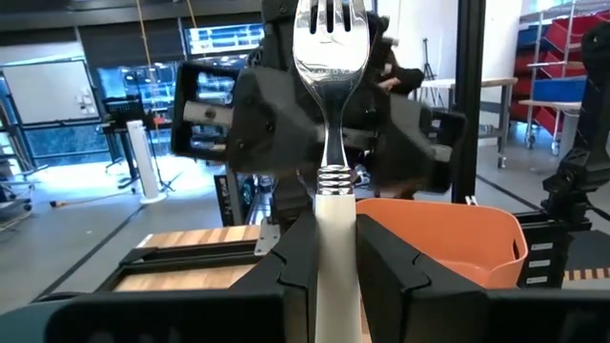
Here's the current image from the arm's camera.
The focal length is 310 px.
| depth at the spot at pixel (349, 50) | 0.11m |
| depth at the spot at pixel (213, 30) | 4.04m |
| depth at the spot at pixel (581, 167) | 0.60m |
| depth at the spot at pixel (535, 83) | 3.31m |
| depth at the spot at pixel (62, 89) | 4.01m |
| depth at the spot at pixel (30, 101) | 3.99m |
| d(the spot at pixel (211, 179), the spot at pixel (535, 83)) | 3.82m |
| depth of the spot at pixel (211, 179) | 3.75m |
